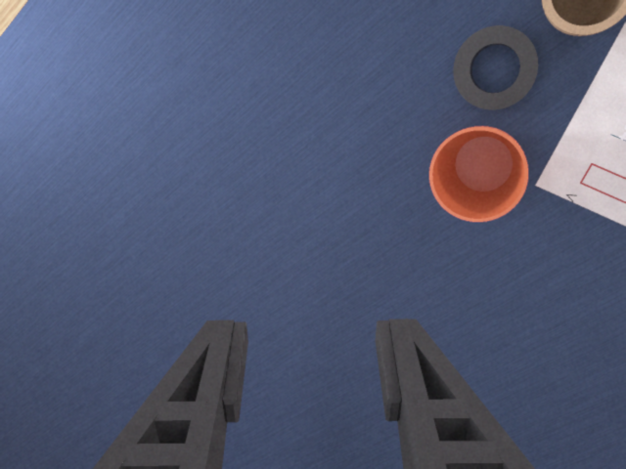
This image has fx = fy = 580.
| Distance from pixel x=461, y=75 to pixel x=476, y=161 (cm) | 6.3 cm |
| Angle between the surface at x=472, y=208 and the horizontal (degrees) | 83 degrees |
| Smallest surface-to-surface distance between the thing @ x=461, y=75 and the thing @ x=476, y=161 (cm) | 1.3 cm |
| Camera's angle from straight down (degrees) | 24 degrees |
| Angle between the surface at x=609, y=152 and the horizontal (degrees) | 0 degrees |
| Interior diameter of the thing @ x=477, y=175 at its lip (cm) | 5.6 cm |
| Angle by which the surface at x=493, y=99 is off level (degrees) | 0 degrees |
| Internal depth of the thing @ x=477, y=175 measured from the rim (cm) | 5.5 cm |
